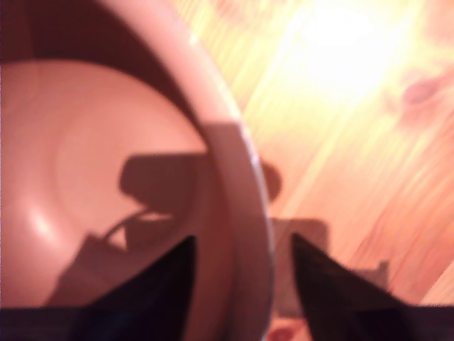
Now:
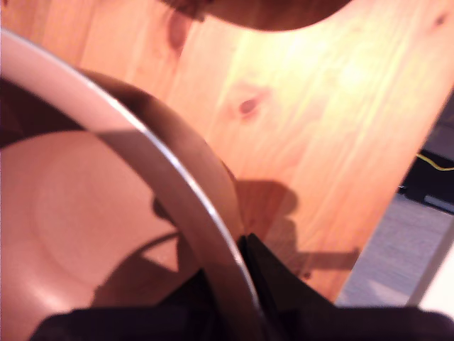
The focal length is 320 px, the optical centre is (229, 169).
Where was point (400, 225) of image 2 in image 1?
hidden
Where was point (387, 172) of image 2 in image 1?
out of view
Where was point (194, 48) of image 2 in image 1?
out of view
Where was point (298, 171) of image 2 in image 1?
out of view
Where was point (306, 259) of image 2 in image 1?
out of view
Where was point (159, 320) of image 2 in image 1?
on the gripper
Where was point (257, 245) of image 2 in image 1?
on the gripper
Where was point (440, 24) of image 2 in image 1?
out of view
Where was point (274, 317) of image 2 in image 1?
on the gripper
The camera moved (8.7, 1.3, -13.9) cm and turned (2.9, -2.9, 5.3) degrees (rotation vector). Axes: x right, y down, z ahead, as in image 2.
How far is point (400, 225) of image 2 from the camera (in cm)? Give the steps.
Same point in image 1: hidden, so can't triangulate
Estimated depth ≈ 104.0 cm
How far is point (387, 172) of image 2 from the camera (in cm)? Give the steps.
Same point in image 1: out of view, so can't triangulate
Estimated depth ≈ 29.6 cm
